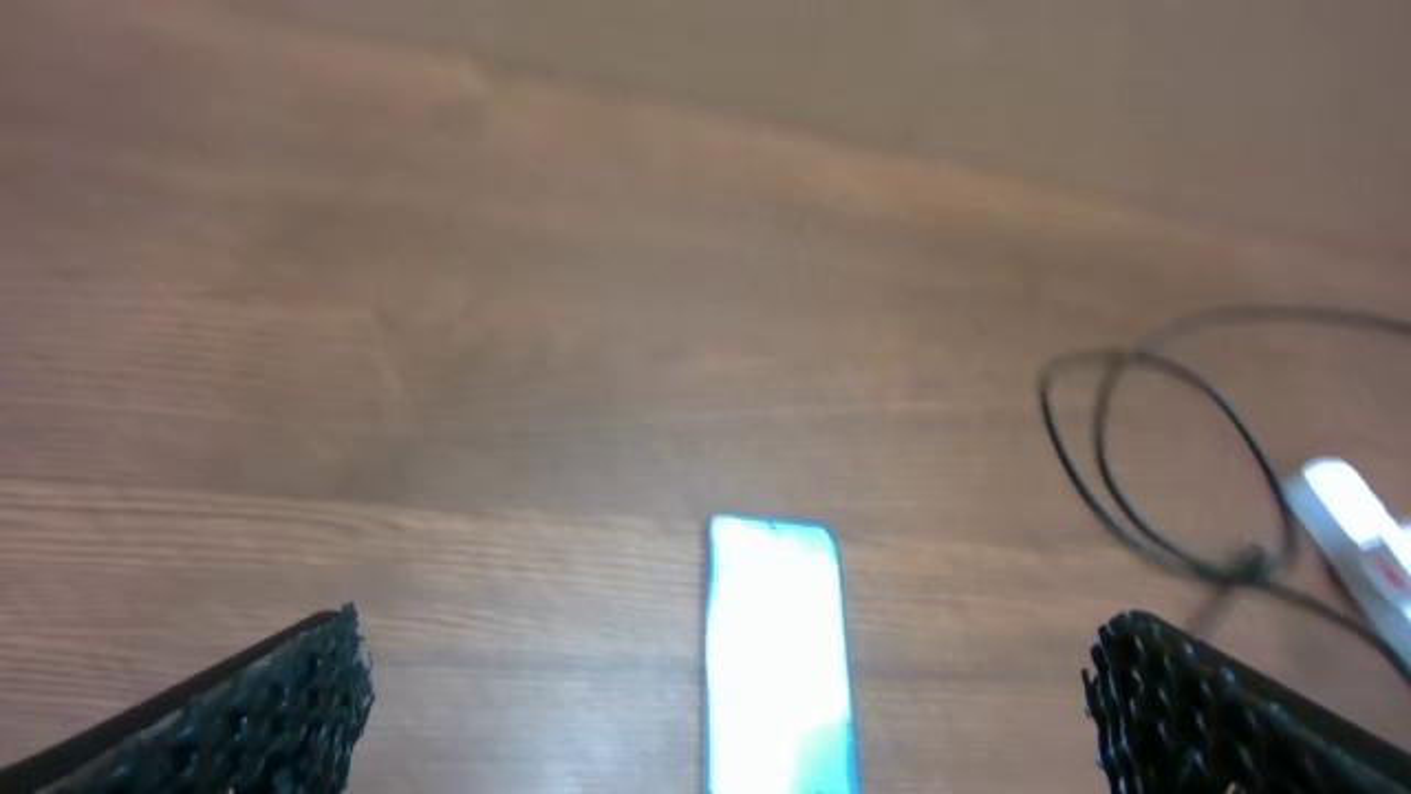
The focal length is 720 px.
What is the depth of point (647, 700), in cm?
35.3
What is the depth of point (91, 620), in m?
0.310
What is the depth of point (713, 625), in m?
0.379
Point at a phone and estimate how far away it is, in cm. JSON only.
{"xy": [781, 739], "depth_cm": 35.8}
